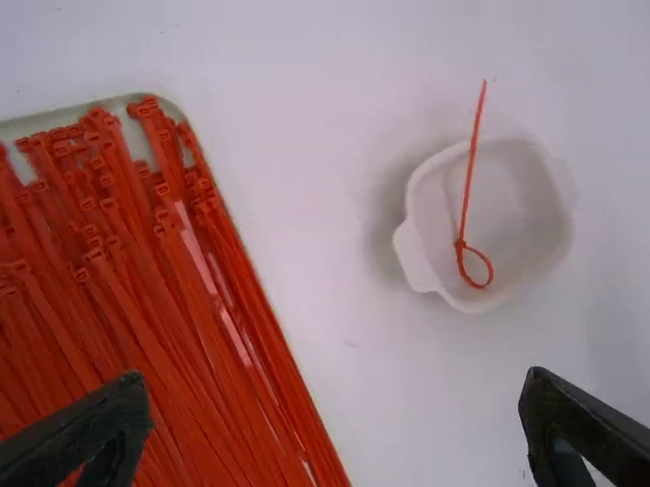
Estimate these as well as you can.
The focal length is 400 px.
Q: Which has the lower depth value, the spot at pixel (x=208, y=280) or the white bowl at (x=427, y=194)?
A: spot at pixel (x=208, y=280)
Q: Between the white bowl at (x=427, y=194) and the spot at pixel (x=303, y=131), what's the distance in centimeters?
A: 13.3
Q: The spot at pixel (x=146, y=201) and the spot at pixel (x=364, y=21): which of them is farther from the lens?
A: spot at pixel (x=364, y=21)
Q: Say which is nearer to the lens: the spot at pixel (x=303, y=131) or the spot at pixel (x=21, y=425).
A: spot at pixel (x=21, y=425)
